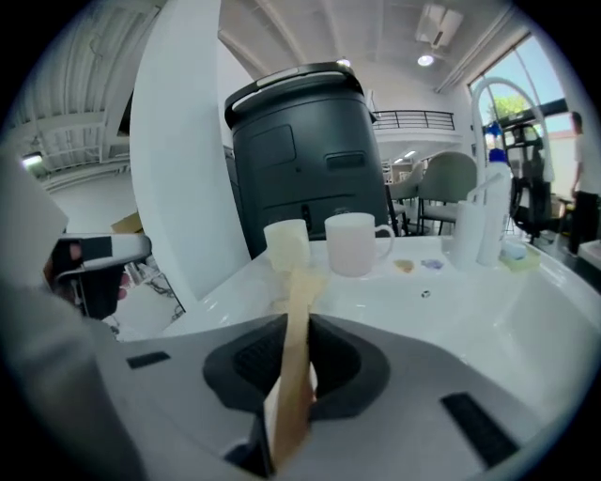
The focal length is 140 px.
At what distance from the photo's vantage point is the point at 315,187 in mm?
418

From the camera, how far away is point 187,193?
28.6 centimetres

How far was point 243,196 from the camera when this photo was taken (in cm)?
50.6

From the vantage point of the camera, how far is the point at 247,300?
0.716 feet

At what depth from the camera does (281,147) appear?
396 millimetres

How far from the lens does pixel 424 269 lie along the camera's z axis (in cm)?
20.3

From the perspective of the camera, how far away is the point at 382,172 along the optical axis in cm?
41.4

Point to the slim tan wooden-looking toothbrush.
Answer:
[299, 323]

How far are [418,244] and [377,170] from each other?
0.273 metres

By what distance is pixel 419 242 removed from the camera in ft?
0.832

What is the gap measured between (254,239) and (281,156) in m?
0.320

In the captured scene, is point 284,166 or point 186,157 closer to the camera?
point 186,157

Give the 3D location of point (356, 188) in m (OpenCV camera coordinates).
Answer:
(0.168, -0.166, 0.403)

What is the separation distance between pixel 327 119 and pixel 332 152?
10.9cm

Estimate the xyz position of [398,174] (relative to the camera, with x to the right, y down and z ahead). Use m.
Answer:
(3.959, -2.781, 4.794)

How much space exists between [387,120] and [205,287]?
7177mm

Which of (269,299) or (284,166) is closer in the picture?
(269,299)

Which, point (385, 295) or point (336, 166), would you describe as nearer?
point (385, 295)
